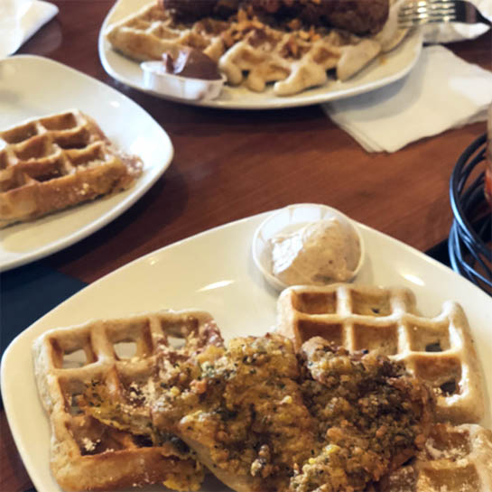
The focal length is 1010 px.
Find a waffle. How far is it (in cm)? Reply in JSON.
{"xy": [393, 338], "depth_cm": 53.6}
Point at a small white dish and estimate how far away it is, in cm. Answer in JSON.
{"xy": [291, 226], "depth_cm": 59.5}
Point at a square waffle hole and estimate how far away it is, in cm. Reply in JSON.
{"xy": [440, 373], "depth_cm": 51.8}
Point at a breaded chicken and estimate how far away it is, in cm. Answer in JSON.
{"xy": [278, 413], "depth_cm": 45.7}
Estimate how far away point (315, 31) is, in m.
0.74
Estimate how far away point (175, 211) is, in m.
0.64
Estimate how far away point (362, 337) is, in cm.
53.8
